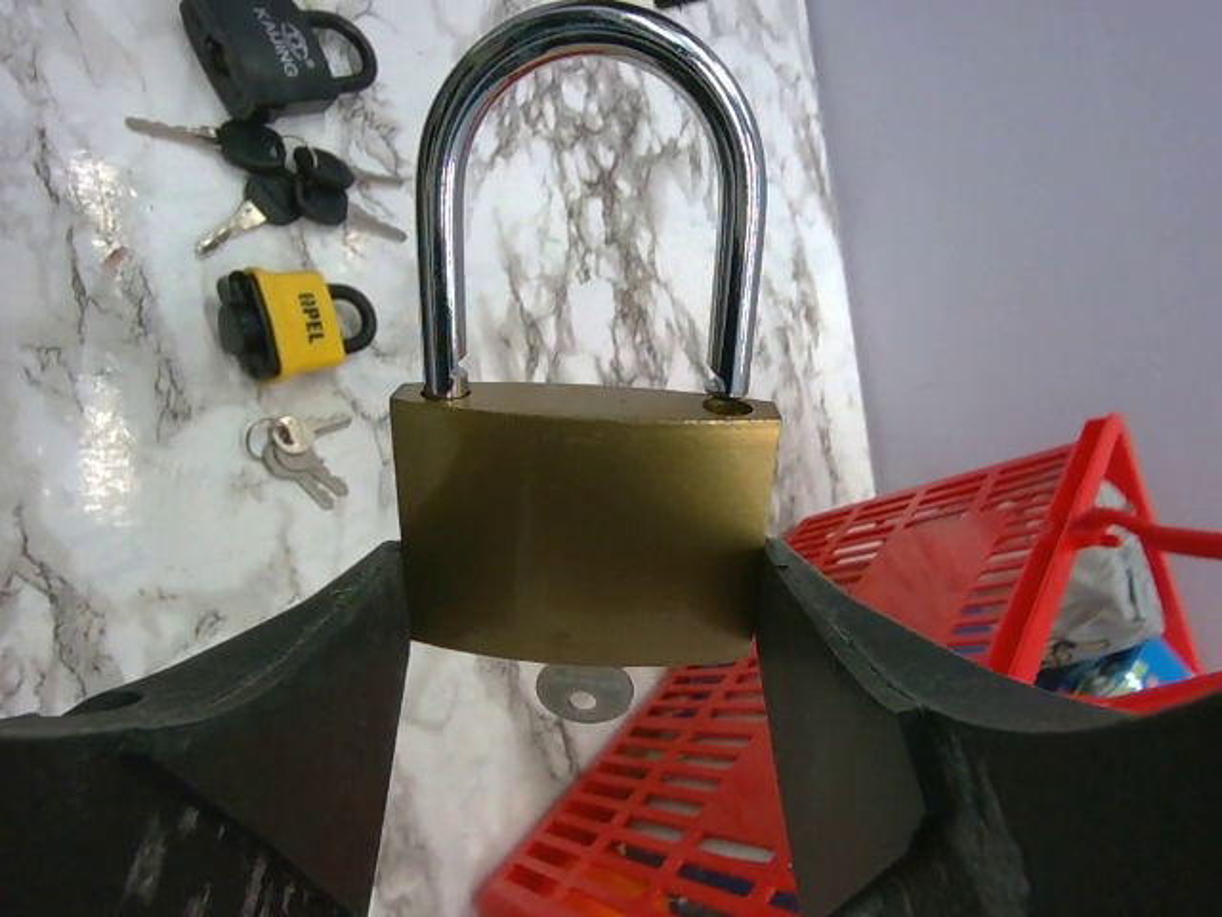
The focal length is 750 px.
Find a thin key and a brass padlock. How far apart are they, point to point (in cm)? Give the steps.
Thin key: at (270, 201), depth ≈ 34.9 cm
Brass padlock: at (583, 524), depth ≈ 12.7 cm
Offset in the image plane ≈ 20.6 cm
Depth offset = 34.9 - 12.7 = 22.2 cm
Straight-line distance = √(offset in the image plane² + depth offset²) = √(20.6² + 22.2²) = 30.3 cm
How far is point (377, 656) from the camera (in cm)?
12.0
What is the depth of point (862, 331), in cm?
74.2
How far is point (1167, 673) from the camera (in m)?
0.44
